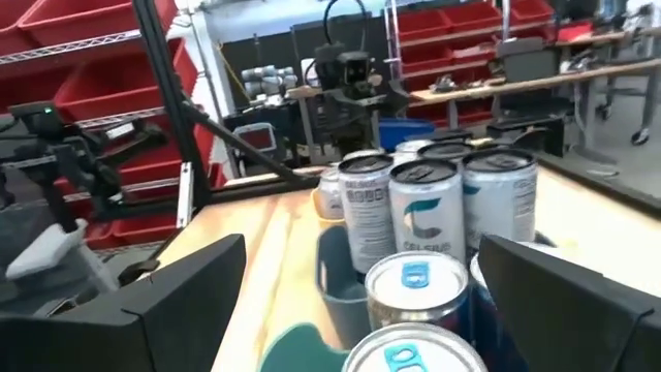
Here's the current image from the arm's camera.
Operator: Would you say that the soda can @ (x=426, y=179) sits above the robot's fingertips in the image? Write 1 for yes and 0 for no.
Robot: 1
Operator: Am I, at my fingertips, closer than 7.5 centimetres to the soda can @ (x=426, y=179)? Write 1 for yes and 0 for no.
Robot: 0
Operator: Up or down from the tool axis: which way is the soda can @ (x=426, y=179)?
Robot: down
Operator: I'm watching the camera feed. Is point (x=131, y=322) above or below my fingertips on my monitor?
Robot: below
